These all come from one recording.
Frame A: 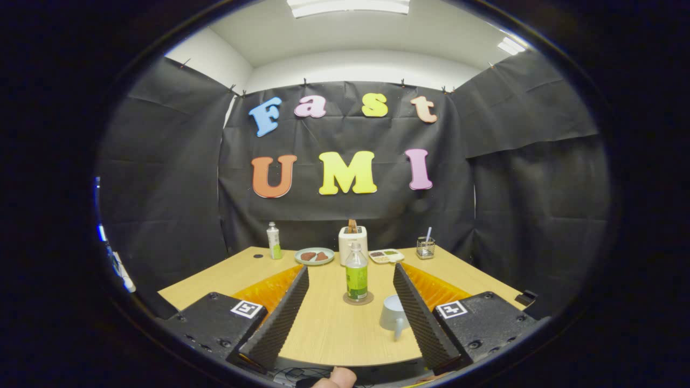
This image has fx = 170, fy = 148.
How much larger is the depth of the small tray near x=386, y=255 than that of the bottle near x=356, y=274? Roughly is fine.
about 359 mm
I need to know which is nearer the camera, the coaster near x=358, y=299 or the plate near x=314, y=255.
the coaster
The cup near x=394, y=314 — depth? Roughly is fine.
about 270 mm
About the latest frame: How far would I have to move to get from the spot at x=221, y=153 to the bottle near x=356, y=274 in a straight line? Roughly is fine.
about 1258 mm
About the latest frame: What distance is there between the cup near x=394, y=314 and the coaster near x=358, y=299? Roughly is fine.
about 191 mm
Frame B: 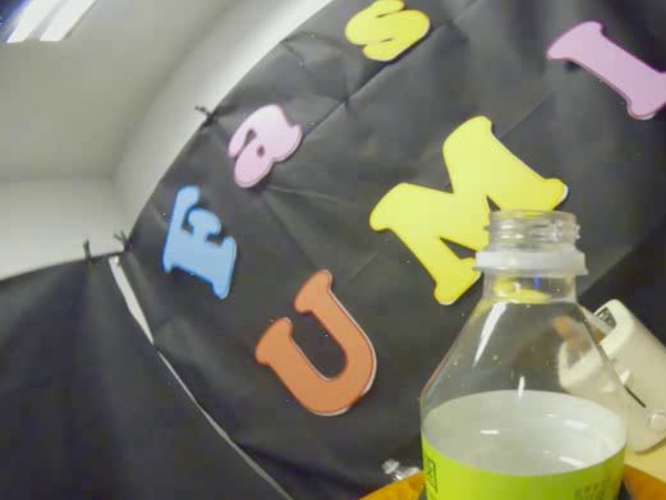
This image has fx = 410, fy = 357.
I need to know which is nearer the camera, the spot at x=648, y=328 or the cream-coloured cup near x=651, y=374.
the cream-coloured cup near x=651, y=374
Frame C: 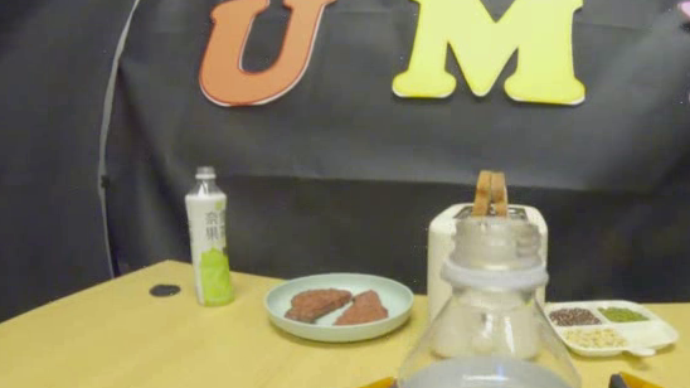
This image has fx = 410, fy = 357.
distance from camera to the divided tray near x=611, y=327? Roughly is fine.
about 383 mm
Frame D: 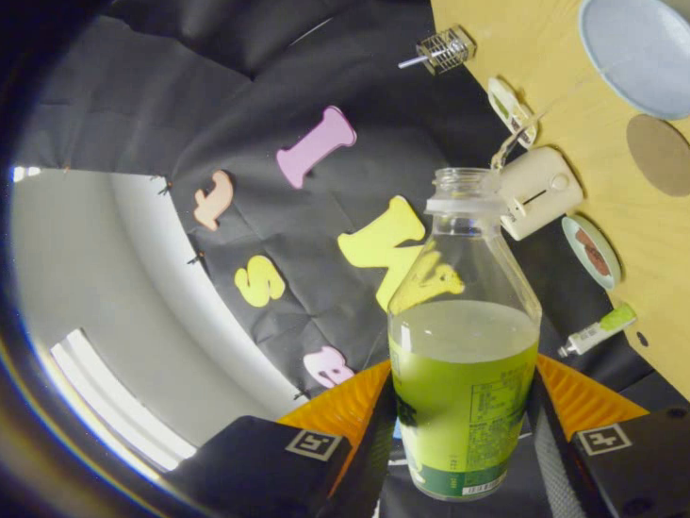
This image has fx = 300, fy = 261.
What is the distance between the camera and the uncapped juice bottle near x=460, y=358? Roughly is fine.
about 90 mm
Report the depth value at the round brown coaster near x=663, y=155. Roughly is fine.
about 175 mm
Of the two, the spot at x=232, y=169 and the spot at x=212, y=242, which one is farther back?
the spot at x=212, y=242
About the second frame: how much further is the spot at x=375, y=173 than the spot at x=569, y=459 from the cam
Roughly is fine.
about 843 mm
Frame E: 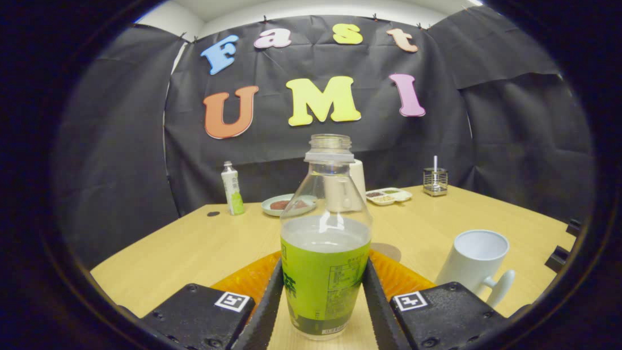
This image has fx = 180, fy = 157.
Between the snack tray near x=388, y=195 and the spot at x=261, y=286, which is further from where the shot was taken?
the snack tray near x=388, y=195
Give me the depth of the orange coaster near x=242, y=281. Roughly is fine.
about 89 mm
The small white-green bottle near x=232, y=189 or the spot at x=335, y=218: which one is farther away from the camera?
the small white-green bottle near x=232, y=189
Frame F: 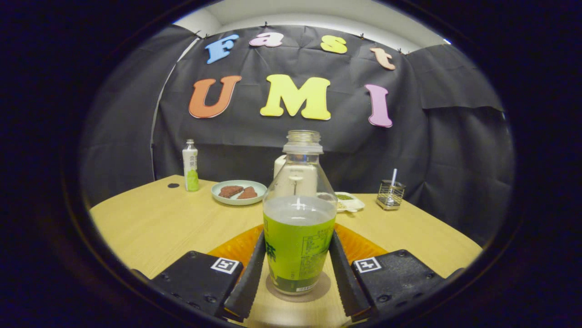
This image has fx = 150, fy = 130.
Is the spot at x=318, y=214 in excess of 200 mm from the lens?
no
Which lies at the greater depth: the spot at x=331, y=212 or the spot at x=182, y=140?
the spot at x=182, y=140
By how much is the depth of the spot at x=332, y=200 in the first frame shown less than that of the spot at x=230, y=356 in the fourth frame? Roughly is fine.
578 mm
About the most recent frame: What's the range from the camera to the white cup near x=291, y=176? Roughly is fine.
about 105 mm
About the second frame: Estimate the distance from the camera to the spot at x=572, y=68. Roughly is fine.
about 673 mm
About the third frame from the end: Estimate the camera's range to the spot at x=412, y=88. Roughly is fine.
about 697 mm
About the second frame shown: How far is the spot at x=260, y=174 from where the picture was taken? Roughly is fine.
about 1105 mm
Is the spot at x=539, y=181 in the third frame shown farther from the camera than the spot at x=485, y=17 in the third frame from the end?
yes
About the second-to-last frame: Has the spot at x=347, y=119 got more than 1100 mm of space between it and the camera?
no
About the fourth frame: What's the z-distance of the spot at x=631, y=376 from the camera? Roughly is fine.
about 616 mm
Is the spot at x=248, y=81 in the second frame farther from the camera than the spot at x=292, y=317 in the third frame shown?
yes
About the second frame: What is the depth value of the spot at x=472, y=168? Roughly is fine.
about 784 mm
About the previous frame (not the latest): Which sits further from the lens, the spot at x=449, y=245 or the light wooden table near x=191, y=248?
the light wooden table near x=191, y=248
